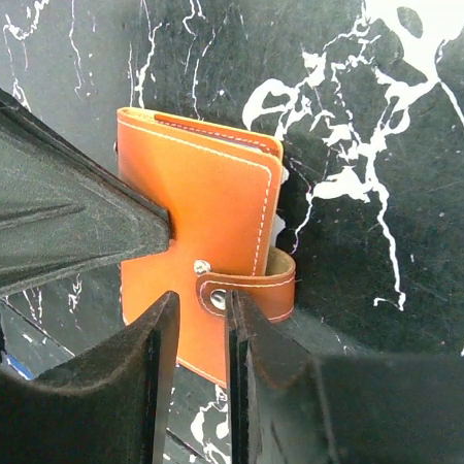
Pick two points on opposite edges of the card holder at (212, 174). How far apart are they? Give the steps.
Physical size ≈ 10.8 cm
Edge pixels: (203, 122), (210, 379)
Size in pixels = √((210 − 203)² + (379 − 122)²) = 257 px
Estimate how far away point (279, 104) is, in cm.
13.7
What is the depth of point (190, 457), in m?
0.257
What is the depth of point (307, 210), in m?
0.146
